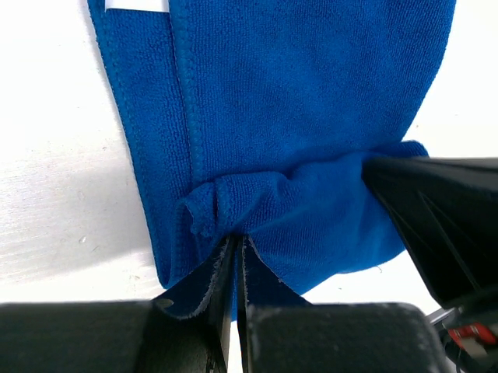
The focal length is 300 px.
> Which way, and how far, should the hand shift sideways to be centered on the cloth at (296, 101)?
Maybe 2.8cm right.
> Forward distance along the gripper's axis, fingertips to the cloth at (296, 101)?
About 4.6cm along the axis.
